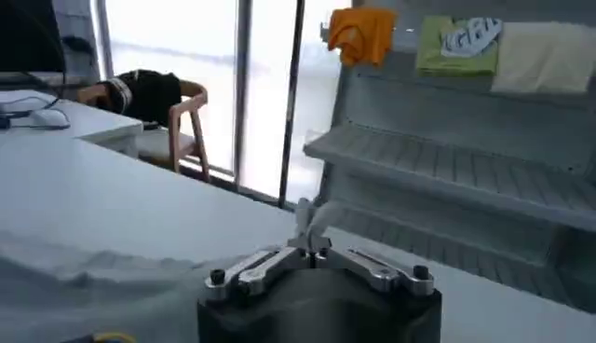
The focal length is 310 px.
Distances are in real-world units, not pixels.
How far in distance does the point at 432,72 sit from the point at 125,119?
873mm

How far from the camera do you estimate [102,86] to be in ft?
5.30

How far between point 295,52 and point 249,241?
624 millimetres

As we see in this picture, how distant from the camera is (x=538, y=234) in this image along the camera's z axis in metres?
1.15

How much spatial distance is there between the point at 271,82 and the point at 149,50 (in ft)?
3.21

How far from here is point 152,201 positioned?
1.628 ft

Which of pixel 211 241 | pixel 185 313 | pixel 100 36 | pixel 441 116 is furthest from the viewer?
pixel 100 36

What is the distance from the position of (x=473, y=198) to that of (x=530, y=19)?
0.68 meters

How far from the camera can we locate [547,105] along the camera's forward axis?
104.5 cm

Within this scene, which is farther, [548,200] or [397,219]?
[397,219]

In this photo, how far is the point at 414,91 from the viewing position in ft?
3.96

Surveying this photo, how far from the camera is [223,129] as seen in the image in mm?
2008

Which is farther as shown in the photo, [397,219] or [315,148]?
[397,219]

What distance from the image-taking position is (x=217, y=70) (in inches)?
74.14

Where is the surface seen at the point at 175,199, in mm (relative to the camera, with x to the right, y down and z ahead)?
(-209, 37, 511)

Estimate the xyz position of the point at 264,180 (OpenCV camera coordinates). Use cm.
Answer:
(-23.5, 1.7, 197.2)

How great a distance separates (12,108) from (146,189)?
69.3cm

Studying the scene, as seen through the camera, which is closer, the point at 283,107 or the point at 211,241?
the point at 211,241

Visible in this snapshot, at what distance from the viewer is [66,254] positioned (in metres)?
0.36

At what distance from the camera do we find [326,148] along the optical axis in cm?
102.3

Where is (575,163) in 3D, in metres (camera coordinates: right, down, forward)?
(0.953, -0.049, 1.060)

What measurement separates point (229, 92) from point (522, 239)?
5.465 feet

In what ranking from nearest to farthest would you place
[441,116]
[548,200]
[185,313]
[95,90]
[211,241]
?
[185,313] < [211,241] < [548,200] < [441,116] < [95,90]
